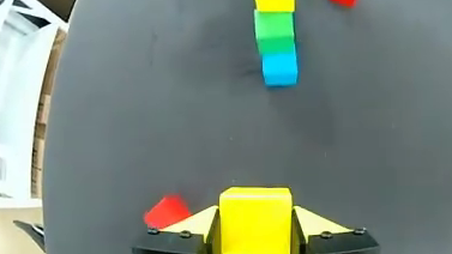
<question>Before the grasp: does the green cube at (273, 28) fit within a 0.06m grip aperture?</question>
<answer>yes</answer>
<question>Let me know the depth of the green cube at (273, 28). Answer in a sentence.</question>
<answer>The depth of the green cube at (273, 28) is 19.2cm.</answer>
